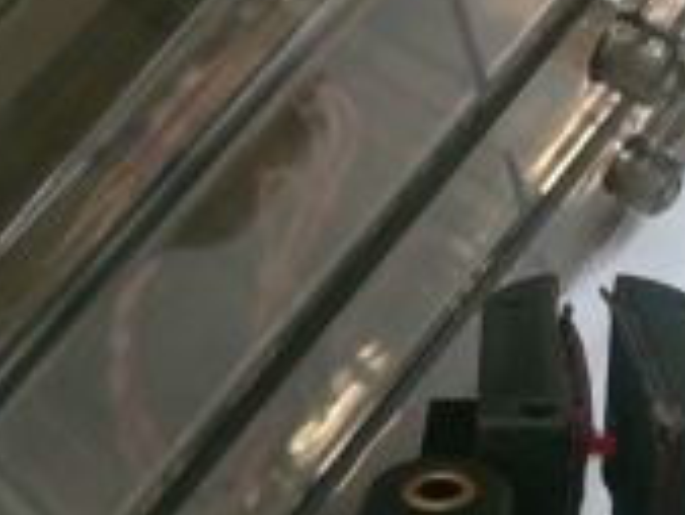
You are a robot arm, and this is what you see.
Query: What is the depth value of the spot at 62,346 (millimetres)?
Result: About 77 millimetres.
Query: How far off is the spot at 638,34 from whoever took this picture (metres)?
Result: About 0.121 metres.
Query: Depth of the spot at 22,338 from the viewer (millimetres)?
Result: About 76 millimetres.
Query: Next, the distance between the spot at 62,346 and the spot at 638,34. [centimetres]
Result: About 8.6 centimetres.
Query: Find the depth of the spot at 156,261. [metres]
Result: About 0.082 metres.
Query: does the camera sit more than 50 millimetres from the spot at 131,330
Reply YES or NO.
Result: YES.
